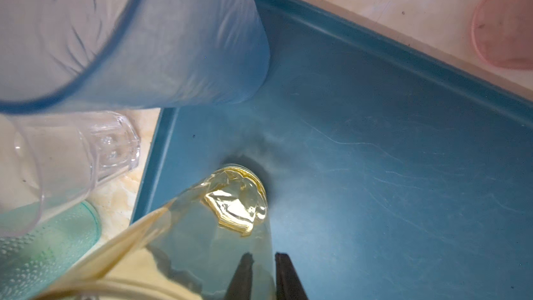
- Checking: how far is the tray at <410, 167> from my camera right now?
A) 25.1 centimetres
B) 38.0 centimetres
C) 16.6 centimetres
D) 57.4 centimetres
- C)
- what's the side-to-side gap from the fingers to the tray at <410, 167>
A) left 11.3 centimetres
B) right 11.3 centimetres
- B)
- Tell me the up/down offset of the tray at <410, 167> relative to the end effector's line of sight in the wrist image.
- up 0.4 centimetres
